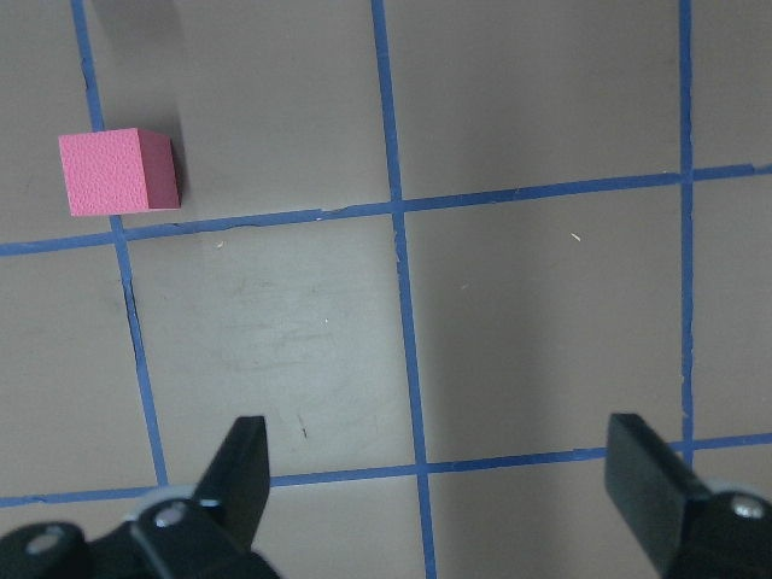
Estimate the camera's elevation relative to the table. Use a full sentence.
The lens's height over the table is 47.6 cm.
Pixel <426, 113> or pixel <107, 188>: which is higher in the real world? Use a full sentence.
The one that's higher is pixel <107, 188>.
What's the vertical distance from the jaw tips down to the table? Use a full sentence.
To bring its tips level with the table, the hand must descend 32.6 cm.
